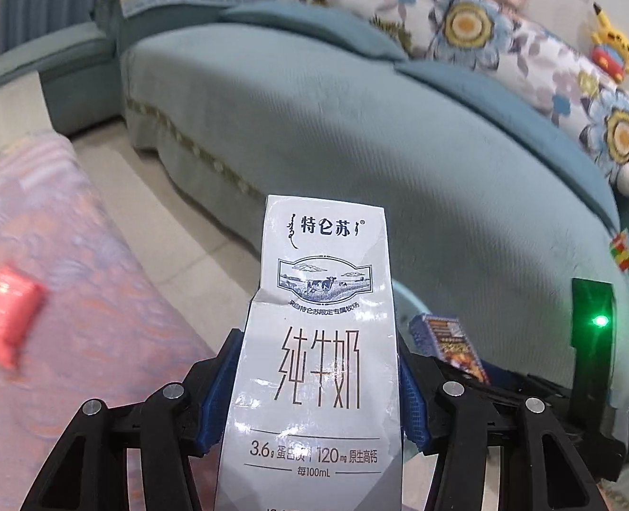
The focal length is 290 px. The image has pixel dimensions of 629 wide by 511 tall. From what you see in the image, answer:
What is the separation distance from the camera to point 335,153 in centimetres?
38.0

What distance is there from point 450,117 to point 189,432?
557 millimetres

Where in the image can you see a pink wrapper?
(6,314)

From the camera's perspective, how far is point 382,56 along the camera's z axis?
60.9 cm

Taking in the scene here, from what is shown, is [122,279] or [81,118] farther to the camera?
[81,118]

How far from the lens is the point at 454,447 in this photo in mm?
50

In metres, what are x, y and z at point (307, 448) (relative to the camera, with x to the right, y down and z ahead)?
(-0.002, 0.056, 0.072)

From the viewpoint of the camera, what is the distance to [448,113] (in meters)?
0.458

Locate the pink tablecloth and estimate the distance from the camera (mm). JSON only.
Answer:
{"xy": [77, 326], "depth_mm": 116}

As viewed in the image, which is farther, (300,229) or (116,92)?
(116,92)

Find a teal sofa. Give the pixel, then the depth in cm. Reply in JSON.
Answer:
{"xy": [362, 136], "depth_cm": 35.3}

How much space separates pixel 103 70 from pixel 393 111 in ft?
3.419

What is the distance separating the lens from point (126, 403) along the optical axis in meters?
0.103

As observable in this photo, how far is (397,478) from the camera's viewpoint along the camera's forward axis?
0.064 meters

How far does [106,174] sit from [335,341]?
3.183ft

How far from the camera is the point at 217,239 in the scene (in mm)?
684

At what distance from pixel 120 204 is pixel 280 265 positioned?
2.578 feet

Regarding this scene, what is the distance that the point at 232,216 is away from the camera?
0.617 meters

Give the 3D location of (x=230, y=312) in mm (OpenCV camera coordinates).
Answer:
(-176, 118, 583)

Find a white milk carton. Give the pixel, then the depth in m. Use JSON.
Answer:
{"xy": [319, 374], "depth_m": 0.089}

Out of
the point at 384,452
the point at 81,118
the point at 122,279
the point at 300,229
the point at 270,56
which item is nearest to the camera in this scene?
the point at 384,452
